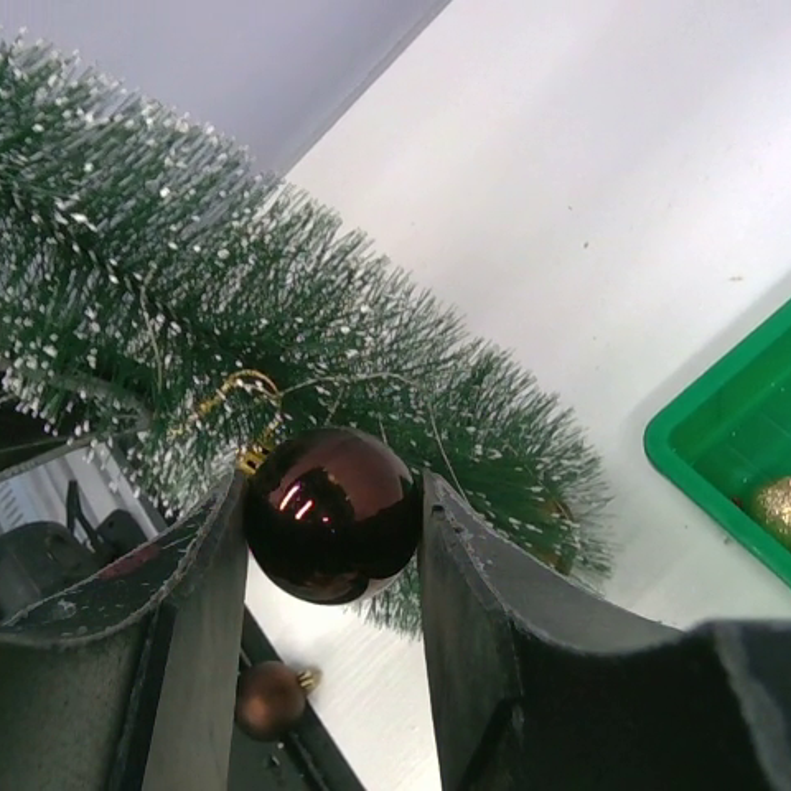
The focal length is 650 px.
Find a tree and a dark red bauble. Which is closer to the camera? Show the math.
Tree: at (159, 292), depth ~ 15.6 cm
Dark red bauble: at (333, 518), depth ~ 12.5 cm
Depths: 12.5 < 15.6
Answer: dark red bauble
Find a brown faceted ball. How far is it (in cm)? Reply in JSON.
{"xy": [272, 696], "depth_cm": 39.8}
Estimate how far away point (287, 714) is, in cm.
39.8
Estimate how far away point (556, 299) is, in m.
0.444
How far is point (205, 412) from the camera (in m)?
0.178
